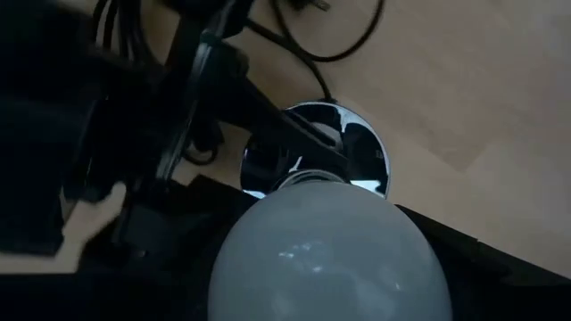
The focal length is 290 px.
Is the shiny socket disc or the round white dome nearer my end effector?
The round white dome.

